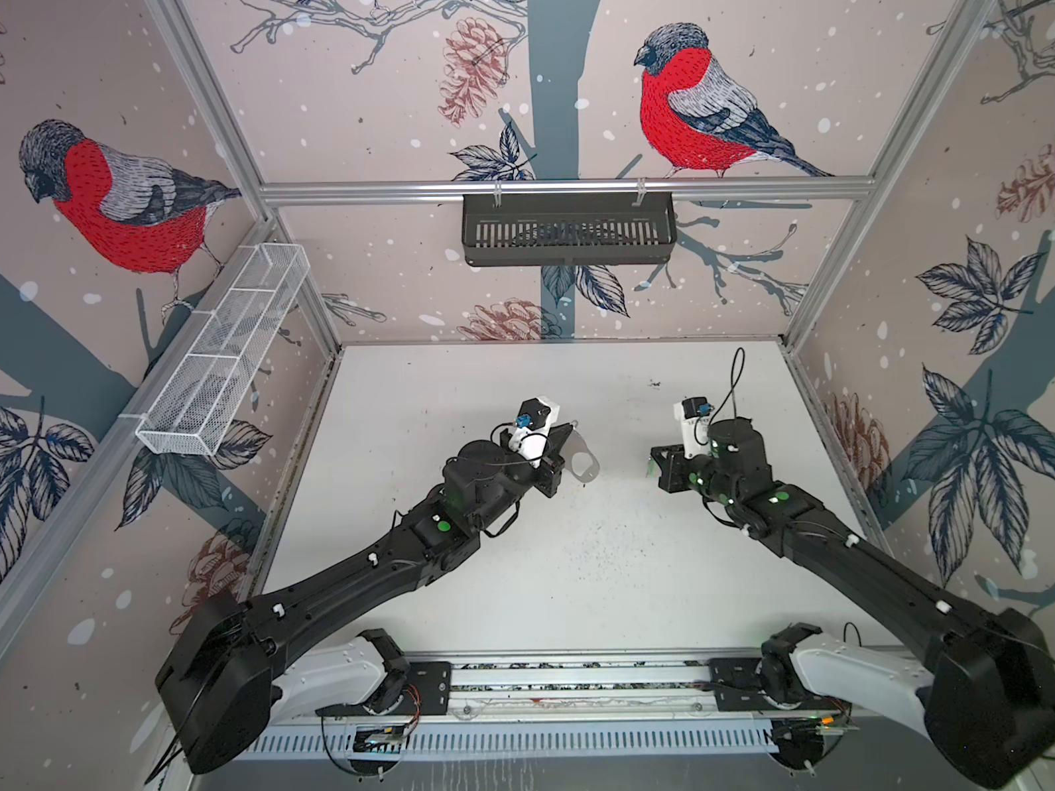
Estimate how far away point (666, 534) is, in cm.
91.5
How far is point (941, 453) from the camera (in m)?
0.798
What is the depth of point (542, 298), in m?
1.207
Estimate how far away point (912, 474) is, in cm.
86.8
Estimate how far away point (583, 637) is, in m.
0.800
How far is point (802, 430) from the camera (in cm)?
109.3
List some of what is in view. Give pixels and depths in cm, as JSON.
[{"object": "aluminium base rail", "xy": [515, 707], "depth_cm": 73.6}]
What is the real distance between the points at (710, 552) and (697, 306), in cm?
61.3
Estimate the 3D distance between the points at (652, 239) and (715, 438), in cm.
47.9
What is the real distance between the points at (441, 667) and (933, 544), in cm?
84.8
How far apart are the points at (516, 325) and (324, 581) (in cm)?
88.0
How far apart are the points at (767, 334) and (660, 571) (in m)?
0.741
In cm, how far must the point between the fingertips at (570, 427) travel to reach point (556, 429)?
3.7
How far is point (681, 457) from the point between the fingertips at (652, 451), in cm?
10.6
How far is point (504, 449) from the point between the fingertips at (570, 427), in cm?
10.7
